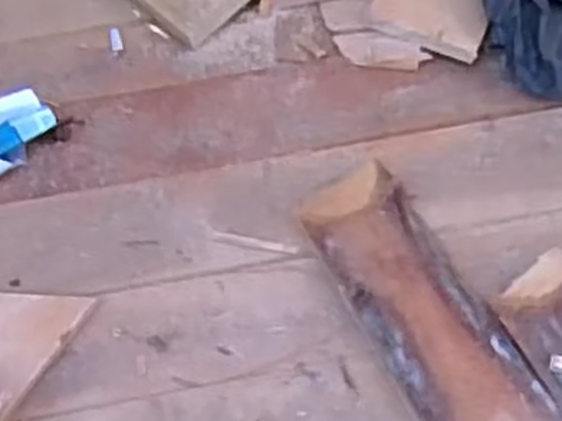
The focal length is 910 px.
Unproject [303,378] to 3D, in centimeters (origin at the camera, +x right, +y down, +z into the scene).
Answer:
(1.5, 11.3, 61.1)

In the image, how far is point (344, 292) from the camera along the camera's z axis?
0.63 metres

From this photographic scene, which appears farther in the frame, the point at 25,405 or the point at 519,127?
the point at 519,127

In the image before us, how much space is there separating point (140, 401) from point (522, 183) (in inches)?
13.19

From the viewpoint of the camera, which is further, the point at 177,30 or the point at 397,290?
the point at 177,30

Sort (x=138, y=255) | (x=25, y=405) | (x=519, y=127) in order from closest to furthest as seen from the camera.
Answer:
(x=25, y=405) < (x=138, y=255) < (x=519, y=127)

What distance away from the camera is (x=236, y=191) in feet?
2.30

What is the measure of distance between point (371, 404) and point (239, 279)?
0.13 meters

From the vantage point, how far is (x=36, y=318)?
616 mm

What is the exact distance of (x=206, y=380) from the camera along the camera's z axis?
2.006ft

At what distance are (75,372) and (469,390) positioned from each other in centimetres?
25.9

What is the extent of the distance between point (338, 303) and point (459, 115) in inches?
8.22

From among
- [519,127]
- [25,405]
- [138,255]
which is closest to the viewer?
[25,405]

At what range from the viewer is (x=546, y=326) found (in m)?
0.60

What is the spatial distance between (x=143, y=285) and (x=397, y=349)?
0.603ft

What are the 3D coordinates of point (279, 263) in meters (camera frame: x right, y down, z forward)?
(-0.001, 0.039, 0.659)

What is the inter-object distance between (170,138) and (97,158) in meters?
0.06

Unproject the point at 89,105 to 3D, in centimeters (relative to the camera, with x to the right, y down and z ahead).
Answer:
(-15.8, -8.6, 75.2)

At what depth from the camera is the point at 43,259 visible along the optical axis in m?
0.66

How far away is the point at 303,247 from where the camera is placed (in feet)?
2.18

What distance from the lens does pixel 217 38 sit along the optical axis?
804 mm

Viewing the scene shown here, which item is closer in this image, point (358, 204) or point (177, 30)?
point (358, 204)

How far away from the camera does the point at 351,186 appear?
69.6 cm
